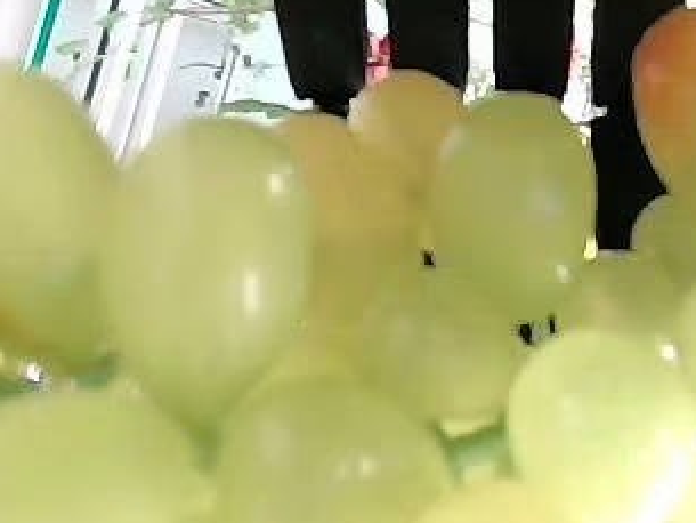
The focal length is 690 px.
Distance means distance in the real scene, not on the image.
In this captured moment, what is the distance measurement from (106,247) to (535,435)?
0.051 meters

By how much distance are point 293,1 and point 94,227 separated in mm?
55

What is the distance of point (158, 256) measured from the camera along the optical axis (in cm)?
7.7

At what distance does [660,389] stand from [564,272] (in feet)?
0.061

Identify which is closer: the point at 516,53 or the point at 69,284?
the point at 69,284

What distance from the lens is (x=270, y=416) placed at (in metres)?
0.078

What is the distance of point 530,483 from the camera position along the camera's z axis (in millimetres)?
76

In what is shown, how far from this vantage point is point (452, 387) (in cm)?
8.6

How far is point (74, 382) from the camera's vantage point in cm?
8.1

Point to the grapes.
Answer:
(279,382)

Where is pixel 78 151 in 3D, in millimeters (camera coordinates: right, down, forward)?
(-29, -12, 81)

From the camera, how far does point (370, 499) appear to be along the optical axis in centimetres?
7.7

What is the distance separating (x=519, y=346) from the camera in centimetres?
9.0

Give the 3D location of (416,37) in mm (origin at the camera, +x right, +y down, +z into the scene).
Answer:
(12, -39, 118)

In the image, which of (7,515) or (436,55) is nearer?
(7,515)

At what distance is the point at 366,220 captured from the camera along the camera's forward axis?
0.090m
